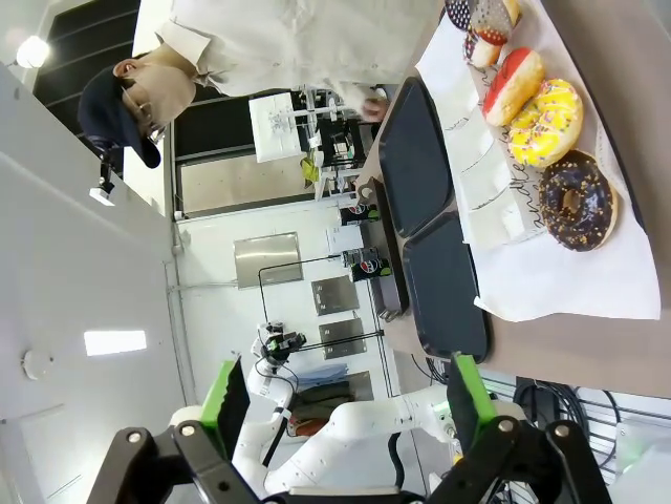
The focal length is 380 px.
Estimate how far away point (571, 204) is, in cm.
29.7
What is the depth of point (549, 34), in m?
0.282
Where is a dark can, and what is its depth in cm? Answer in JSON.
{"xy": [352, 215], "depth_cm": 107.0}
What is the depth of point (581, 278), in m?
0.323
